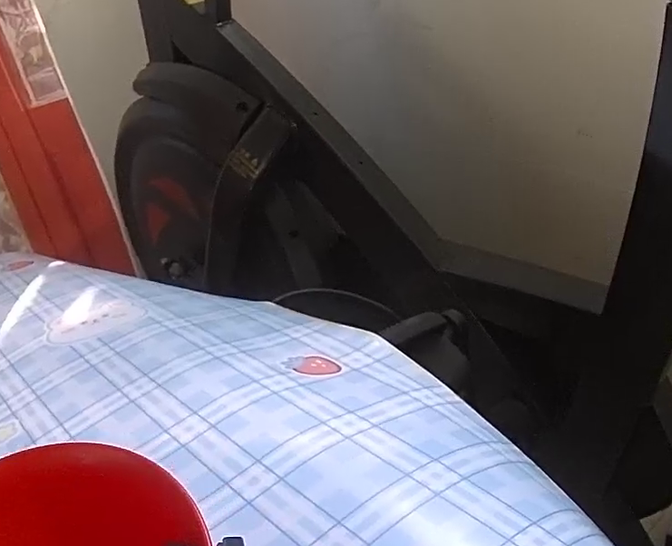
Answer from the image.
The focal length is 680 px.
distance camera to pixel (x=427, y=432) (inches): 11.5
pixel (x=262, y=160) depth (from camera) (inches): 26.9
closer to camera (pixel (x=440, y=485) vs pixel (x=453, y=258)): pixel (x=440, y=485)
pixel (x=356, y=275) distance from viewpoint (inches): 28.0
pixel (x=2, y=390) distance to camera (inches): 13.9
camera depth of pixel (x=365, y=424) (inches): 11.6
dist pixel (x=356, y=275) to pixel (x=365, y=424) (inches): 16.6
pixel (x=262, y=160) distance from pixel (x=2, y=390) (inches): 15.5
